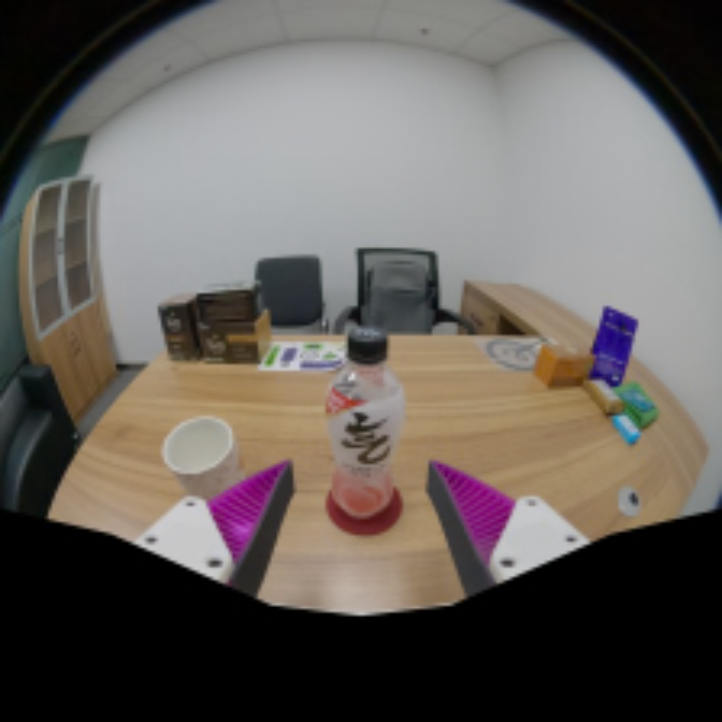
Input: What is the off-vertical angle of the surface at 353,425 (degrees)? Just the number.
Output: 8
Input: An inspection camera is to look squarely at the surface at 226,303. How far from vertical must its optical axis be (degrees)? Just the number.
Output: 87
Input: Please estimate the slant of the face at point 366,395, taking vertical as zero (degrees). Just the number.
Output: 39
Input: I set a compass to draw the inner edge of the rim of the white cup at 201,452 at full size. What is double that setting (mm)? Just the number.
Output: 85
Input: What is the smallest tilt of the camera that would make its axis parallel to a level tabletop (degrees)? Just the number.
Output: 29
